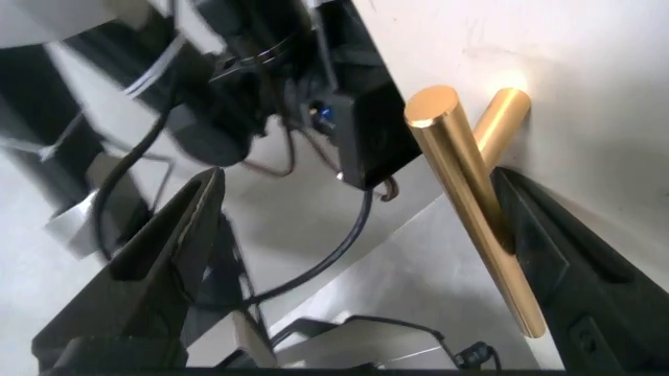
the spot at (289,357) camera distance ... 61.3 centimetres.
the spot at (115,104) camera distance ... 57.0 centimetres.
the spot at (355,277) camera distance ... 95.9 centimetres.
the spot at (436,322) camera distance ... 75.7 centimetres.
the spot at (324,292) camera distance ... 100.5 centimetres.
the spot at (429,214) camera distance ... 90.4 centimetres.
